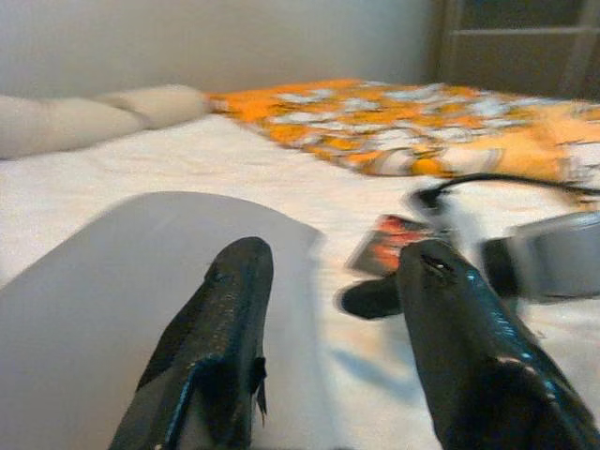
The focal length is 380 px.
Find the depth of point <482, 111>. In centimetres, please. 111.6 cm.
Between point <195, 150> and point <571, 138>, what's closest to the camera? Point <571, 138>.
How far away from the viewer does point <535, 270> sit? In centimetres, please. 24.5 cm.
Please report the distance between the lens and point <22, 220>. In centimetres, please. 61.1 cm.
How much distance separates the camera from point <268, 165>? In centimetres, please. 82.8 cm.
